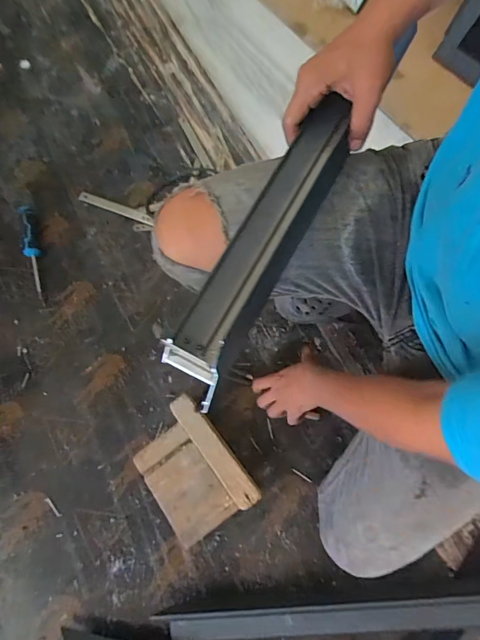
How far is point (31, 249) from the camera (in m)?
0.80
